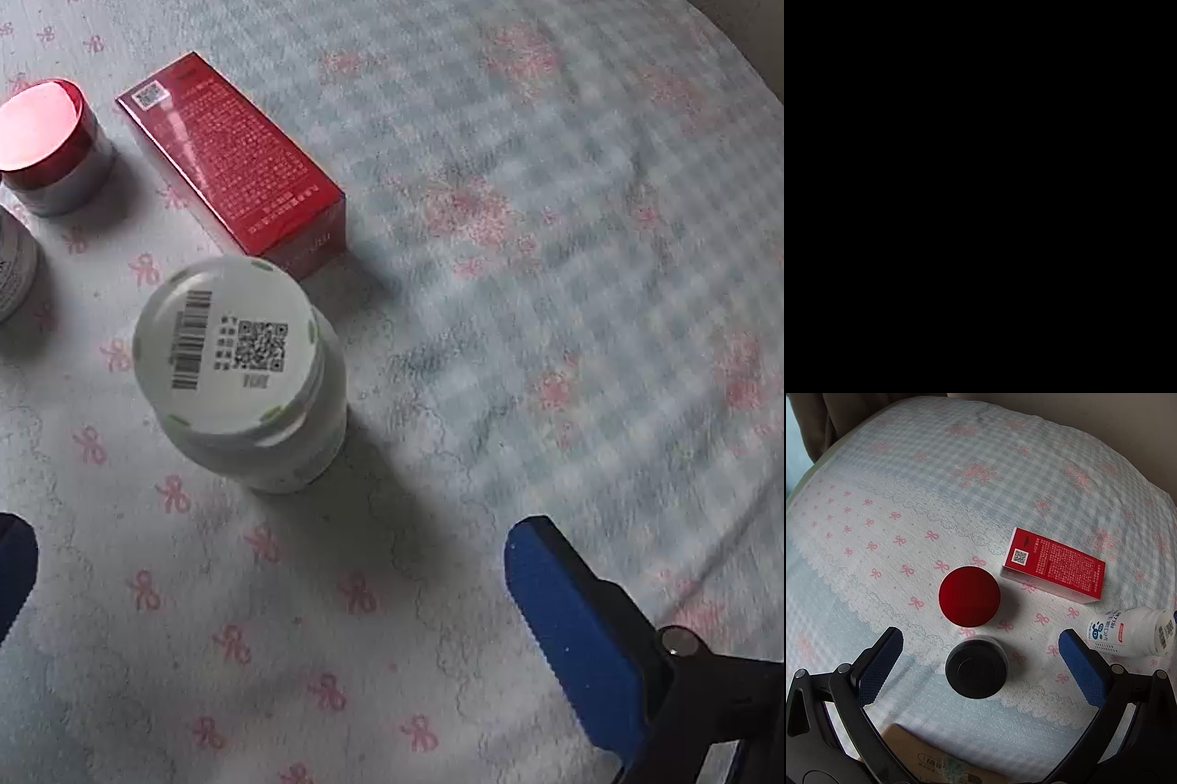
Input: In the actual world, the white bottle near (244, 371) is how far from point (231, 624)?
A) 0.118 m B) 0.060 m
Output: A) 0.118 m
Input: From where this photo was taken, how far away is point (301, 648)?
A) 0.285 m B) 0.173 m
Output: B) 0.173 m
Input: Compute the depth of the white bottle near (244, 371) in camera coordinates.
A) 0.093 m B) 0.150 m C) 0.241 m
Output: A) 0.093 m
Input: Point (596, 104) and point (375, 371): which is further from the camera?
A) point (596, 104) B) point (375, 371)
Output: A) point (596, 104)
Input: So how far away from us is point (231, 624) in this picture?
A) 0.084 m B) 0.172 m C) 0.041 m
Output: B) 0.172 m
